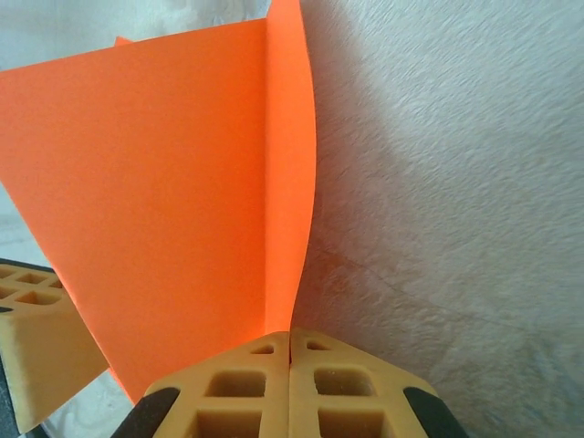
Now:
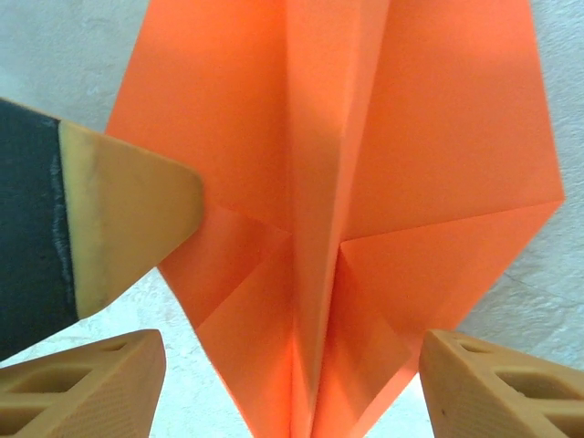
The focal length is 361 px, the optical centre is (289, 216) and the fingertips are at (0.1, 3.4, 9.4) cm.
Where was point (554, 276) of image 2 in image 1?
[433, 282]
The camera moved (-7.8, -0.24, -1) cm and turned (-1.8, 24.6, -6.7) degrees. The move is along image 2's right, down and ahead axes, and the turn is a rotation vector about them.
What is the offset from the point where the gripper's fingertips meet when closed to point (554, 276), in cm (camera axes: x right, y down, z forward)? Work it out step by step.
In image 1: (433, 282)
Lens distortion: small
Without the rotation = (433, 282) rotated by (1.8, -24.6, 6.7) degrees = (264, 273)
Parallax in x = 264 - 554 = -290 px
Pixels from centre = 264 - 289 = -25 px
Depth = (focal length × move right - pixels from centre × move ahead) / parallax = (361 × (-7.8) - (-25) × (-1)) / (-290) = (-2815.8 - 25) / (-290) = -2840.8 / (-290) = 9.8 cm
Right of the camera = (x - centre x) × depth / focal length = (554 - 289) × 9.8 / 361 = 7.2 cm
Down from the camera = (y - centre y) × depth / focal length = (276 - 216) × 9.8 / 361 = 1.6 cm
From the fingertips = (right, down, depth) - fingertips = (7.2, 1.6, 9.8) - (0.1, 3.4, 9.4) = (7.1, -1.8, 0.4) cm
If I closed now, would that point be between the fingertips? no
